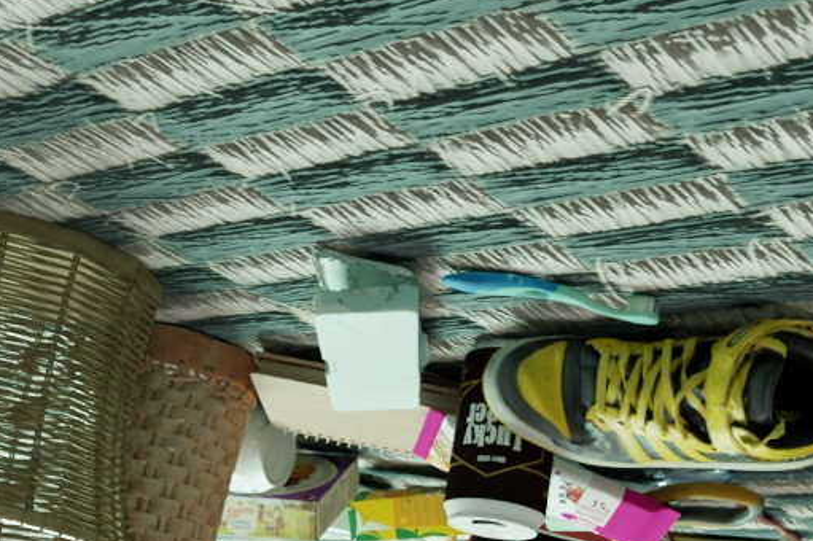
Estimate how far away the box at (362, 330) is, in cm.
98.0
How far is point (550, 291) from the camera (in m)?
0.887
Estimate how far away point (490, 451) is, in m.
0.978
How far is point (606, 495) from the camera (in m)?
1.147
